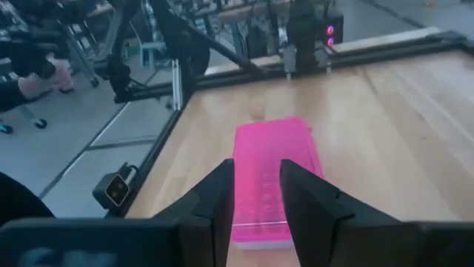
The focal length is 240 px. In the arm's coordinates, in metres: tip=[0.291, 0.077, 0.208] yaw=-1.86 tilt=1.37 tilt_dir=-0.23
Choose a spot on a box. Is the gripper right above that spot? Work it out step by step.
Box: pixel (274, 141)
Spot straight below the gripper: below the image
Gap right in the image ≈ 0.011 m
Gap up in the image ≈ 0.227 m
Image right, in the arm's axes = (cos(yaw), sin(yaw)) = (cos(-1.86), sin(-1.86)) = (-0.285, -0.958)
Image up, in the arm's axes = (-sin(yaw), cos(yaw)) = (0.958, -0.285)
Move = gap right · image right + gap up · image up = 0.011 · (-0.285, -0.958) + 0.227 · (0.958, -0.285) = (0.214, -0.075) m
Goal = tip + move = (0.291, 0.077) + (0.214, -0.075) = (0.505, 0.002) m
Distance to move = √(0.214² + (-0.075)²) = 0.227 m
Lined up (within 0.02 m)? 0.227 ≥ 0.02, so no
